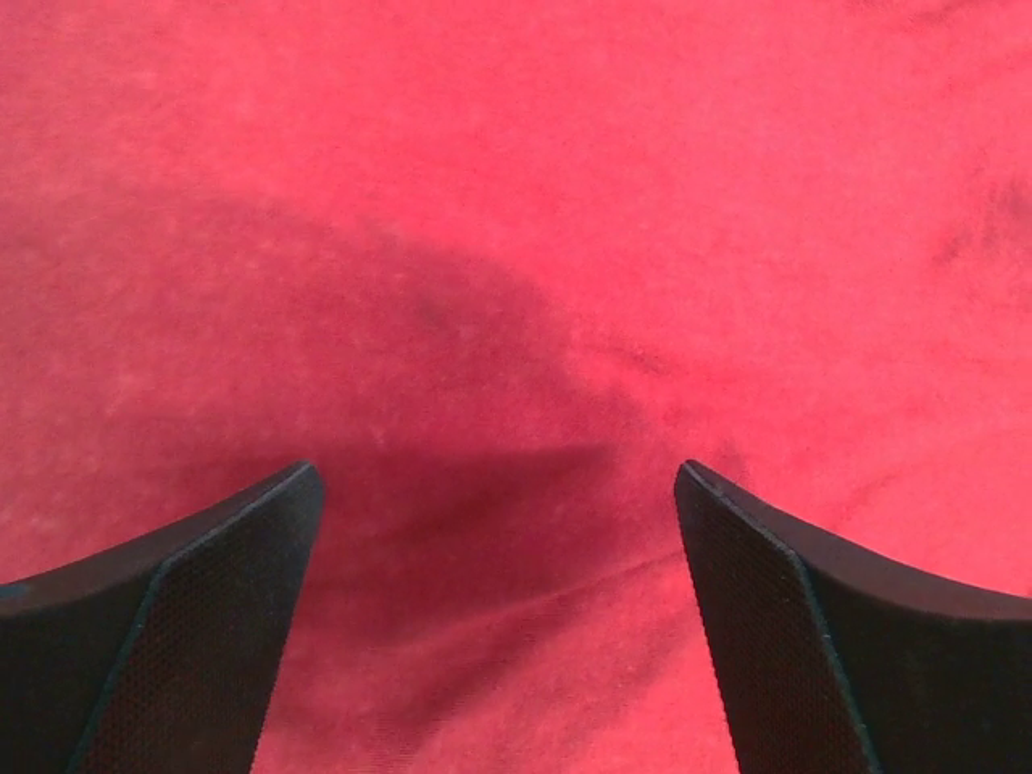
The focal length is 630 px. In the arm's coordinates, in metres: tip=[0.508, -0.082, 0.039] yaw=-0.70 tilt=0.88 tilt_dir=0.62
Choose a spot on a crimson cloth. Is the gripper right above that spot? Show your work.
Crimson cloth: at (489, 258)
Going straight down, the gripper lands at: (480, 466)
Error right in the image ≈ 0.002 m
Error up in the image ≈ 0.052 m
Image right, in the arm's axes = (cos(yaw), sin(yaw)) = (cos(-0.70), sin(-0.70)) = (0.765, -0.644)
Image up, in the arm's axes = (-sin(yaw), cos(yaw)) = (0.644, 0.765)
Move = error right · image right + error up · image up = 0.002 · (0.765, -0.644) + 0.052 · (0.644, 0.765) = (0.035, 0.038) m
Goal = tip + move = (0.508, -0.082) + (0.035, 0.038) = (0.543, -0.044) m
Length of the move = √(0.035² + 0.038²) = 0.052 m
Lined up (within 0.02 m)? 0.052 ≥ 0.02, so no
